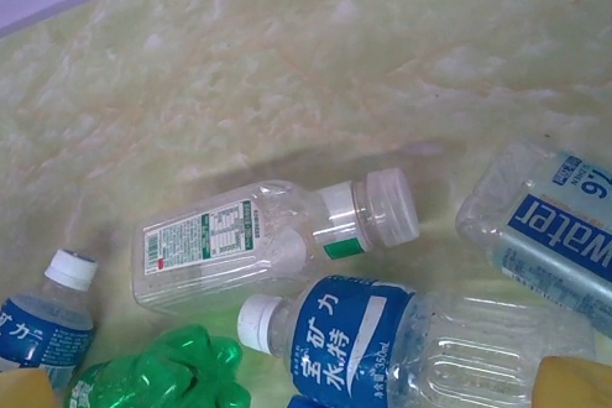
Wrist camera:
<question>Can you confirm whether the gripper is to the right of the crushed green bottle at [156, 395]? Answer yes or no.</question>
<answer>Yes.</answer>
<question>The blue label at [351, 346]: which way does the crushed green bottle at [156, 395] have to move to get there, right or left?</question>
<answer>Right.</answer>
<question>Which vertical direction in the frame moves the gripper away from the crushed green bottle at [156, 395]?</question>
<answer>Up.</answer>
